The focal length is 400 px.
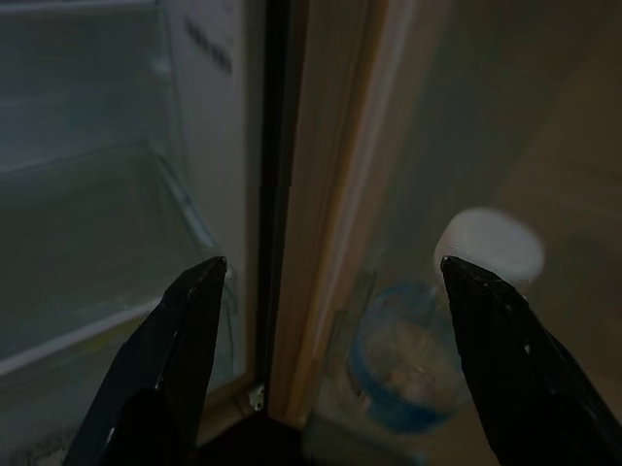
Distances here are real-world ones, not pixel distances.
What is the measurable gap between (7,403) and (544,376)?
1.248 ft

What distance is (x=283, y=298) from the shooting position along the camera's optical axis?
336 millimetres

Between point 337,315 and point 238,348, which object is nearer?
point 337,315

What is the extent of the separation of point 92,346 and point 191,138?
0.201 metres

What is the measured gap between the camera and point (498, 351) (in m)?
0.078

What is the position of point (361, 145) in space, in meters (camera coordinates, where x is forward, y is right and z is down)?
(0.200, 0.023, -0.044)

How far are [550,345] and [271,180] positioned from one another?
24.2 centimetres

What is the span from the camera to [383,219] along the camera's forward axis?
0.821 ft

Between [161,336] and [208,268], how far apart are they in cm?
2.6

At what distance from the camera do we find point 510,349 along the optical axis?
0.074 m

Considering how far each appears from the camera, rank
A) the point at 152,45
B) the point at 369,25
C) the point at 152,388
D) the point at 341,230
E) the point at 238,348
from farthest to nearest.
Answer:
the point at 238,348
the point at 152,45
the point at 341,230
the point at 369,25
the point at 152,388

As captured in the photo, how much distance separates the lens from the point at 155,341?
72 millimetres

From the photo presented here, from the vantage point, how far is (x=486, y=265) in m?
0.129

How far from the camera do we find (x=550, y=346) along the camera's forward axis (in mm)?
75

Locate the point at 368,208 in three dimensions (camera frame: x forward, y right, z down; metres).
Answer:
(0.236, 0.032, -0.014)

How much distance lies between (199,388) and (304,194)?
17.4cm

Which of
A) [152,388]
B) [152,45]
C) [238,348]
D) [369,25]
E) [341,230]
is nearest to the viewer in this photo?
[152,388]

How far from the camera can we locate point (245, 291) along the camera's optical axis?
409 mm

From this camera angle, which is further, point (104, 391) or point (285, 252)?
point (285, 252)

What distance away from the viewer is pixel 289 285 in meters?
0.319

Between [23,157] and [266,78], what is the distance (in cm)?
40.7

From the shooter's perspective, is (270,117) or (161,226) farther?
(161,226)

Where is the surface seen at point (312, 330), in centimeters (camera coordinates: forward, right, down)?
(33.6, -0.3, 8.4)
